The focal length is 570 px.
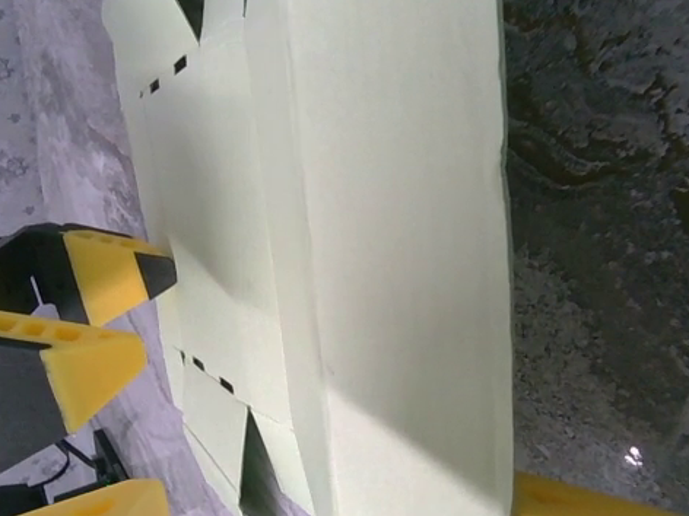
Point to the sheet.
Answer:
(384,225)

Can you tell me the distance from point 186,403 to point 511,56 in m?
0.27

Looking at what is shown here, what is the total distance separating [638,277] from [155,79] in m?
0.24

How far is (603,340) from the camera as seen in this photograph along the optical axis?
4.49 inches

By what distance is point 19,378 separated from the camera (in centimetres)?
19.6

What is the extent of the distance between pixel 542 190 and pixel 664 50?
0.03m

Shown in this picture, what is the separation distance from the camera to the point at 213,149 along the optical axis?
232mm

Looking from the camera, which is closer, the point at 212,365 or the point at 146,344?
the point at 212,365

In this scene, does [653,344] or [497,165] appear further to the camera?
[653,344]

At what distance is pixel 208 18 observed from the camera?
0.22 metres

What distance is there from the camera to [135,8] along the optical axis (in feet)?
0.88

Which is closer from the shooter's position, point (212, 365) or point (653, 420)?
point (653, 420)

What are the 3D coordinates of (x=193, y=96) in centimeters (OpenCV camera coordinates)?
(-6.4, -6.8, 24.1)

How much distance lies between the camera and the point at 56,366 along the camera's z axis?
197mm

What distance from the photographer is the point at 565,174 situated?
0.378ft

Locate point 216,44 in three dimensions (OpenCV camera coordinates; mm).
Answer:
(-48, -80, 214)

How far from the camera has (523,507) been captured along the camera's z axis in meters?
0.07

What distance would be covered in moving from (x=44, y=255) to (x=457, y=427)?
29.1cm
